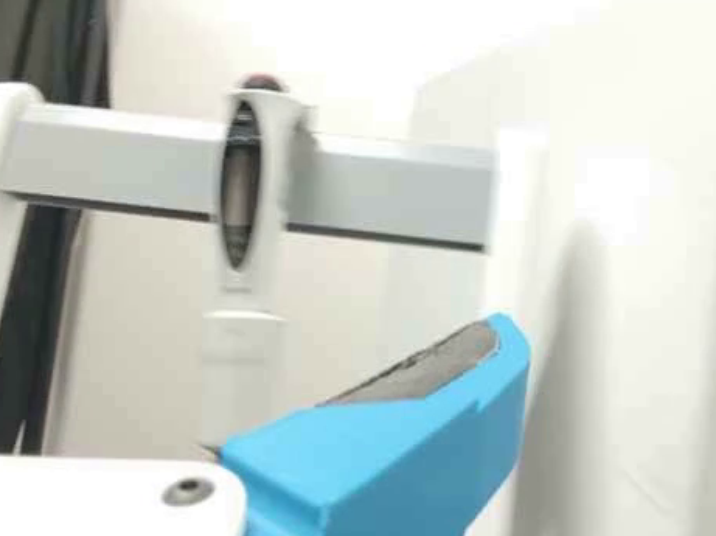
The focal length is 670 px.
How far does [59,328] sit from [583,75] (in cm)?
114.1

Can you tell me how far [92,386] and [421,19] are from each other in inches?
34.03

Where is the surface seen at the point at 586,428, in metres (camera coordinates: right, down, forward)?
(0.109, 0.076, 0.320)

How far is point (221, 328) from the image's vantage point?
0.290m

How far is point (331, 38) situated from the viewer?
1198 mm

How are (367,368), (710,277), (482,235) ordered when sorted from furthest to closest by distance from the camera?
(367,368)
(482,235)
(710,277)

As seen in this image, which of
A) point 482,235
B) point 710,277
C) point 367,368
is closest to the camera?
point 710,277

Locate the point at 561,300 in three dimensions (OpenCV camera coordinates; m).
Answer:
(0.107, 0.017, 0.349)

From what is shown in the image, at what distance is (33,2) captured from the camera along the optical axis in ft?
3.953

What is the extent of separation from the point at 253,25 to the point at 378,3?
23.1cm

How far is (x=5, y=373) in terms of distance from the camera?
3.893 feet

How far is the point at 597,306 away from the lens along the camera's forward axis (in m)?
0.321

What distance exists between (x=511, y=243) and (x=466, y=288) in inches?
5.19

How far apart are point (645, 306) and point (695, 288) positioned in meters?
0.028

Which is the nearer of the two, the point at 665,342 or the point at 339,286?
the point at 665,342

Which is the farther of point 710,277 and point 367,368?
point 367,368

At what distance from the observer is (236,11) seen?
1.244m

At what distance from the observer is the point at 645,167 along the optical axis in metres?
0.301

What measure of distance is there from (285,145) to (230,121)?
28 millimetres

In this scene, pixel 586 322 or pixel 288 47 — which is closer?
pixel 586 322

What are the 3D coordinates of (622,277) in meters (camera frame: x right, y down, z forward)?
(0.123, 0.004, 0.308)

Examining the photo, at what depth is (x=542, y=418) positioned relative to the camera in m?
0.353

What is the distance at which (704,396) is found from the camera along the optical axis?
25.9 cm
